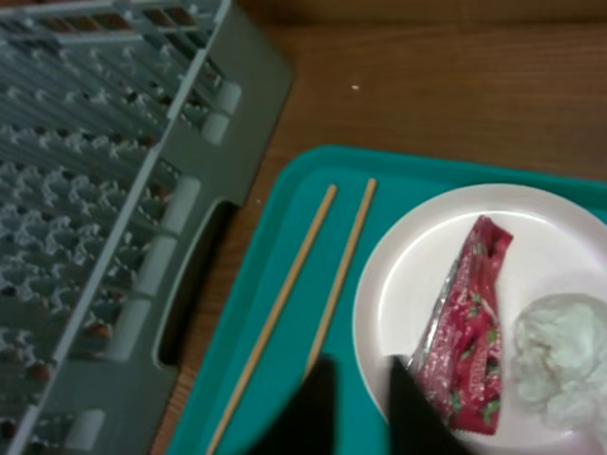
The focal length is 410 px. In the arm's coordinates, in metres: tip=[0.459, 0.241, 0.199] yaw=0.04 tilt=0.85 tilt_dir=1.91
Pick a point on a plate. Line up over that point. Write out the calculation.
Plate: pixel (569, 257)
Spot straight below the gripper: (454, 381)
Offset right in the picture: about 0.079 m
Offset up in the picture: about 0.077 m
Picture right, in the arm's axes = (cos(yaw), sin(yaw)) = (cos(0.04), sin(0.04)) = (0.999, 0.040)
Picture up, in the arm's axes = (-sin(yaw), cos(yaw)) = (-0.040, 0.999)
Move = offset right * picture right + offset up * picture up = 0.079 * (0.999, 0.040) + 0.077 * (-0.040, 0.999) = (0.076, 0.080) m
Target = tip + move = (0.459, 0.241) + (0.076, 0.080) = (0.535, 0.321) m
Length of the move = sqrt(0.076^2 + 0.080^2) = 0.110 m
Lined up before moving (within 0.02 m)? 0.110 >= 0.02, so no
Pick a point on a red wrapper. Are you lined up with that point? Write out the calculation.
Red wrapper: pixel (454, 365)
Spot straight below the gripper: (454, 381)
Offset right in the picture: about 0.000 m
Offset up in the picture: about 0.010 m
Picture right, in the arm's axes = (cos(yaw), sin(yaw)) = (cos(0.04), sin(0.04)) = (0.999, 0.040)
Picture up, in the arm's axes = (-sin(yaw), cos(yaw)) = (-0.040, 0.999)
Move = offset right * picture right + offset up * picture up = 0.000 * (0.999, 0.040) + 0.010 * (-0.040, 0.999) = (0.000, 0.010) m
Target = tip + move = (0.459, 0.241) + (0.000, 0.010) = (0.459, 0.251) m
Length of the move = sqrt(0.000^2 + 0.010^2) = 0.010 m
Lined up (within 0.02 m)? 0.010 < 0.02, so yes
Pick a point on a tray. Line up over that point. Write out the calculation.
Tray: pixel (415, 177)
Spot straight below the gripper: (454, 381)
Offset right in the picture: about -0.022 m
Offset up in the picture: about 0.157 m
Picture right, in the arm's axes = (cos(yaw), sin(yaw)) = (cos(0.04), sin(0.04)) = (0.999, 0.040)
Picture up, in the arm's axes = (-sin(yaw), cos(yaw)) = (-0.040, 0.999)
Move = offset right * picture right + offset up * picture up = -0.022 * (0.999, 0.040) + 0.157 * (-0.040, 0.999) = (-0.028, 0.156) m
Target = tip + move = (0.459, 0.241) + (-0.028, 0.156) = (0.431, 0.397) m
Length of the move = sqrt((-0.028)^2 + 0.156^2) = 0.158 m
Lined up before moving (within 0.02 m)? 0.158 >= 0.02, so no
